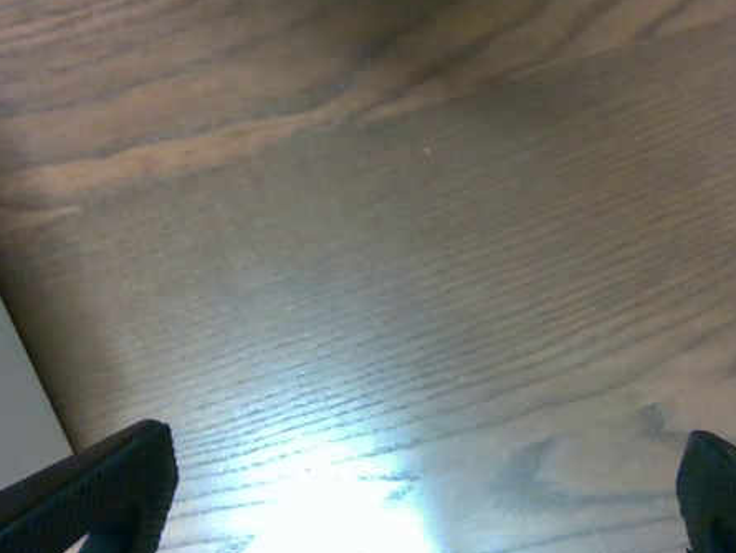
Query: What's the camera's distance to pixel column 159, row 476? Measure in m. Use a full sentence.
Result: The distance between the lens and pixel column 159, row 476 is 0.094 meters.
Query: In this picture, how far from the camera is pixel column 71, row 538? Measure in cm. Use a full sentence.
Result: The distance between the lens and pixel column 71, row 538 is 7.3 centimeters.
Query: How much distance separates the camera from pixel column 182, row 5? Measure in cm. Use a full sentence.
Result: From the viewpoint of this photo, pixel column 182, row 5 is 25.8 centimeters away.
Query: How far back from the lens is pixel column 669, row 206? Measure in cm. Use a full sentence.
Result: The camera is separated from pixel column 669, row 206 by 25.9 centimeters.
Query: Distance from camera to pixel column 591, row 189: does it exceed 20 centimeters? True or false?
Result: True.
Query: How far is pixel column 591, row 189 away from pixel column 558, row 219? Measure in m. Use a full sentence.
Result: The Euclidean distance from pixel column 591, row 189 to pixel column 558, row 219 measures 0.022 meters.
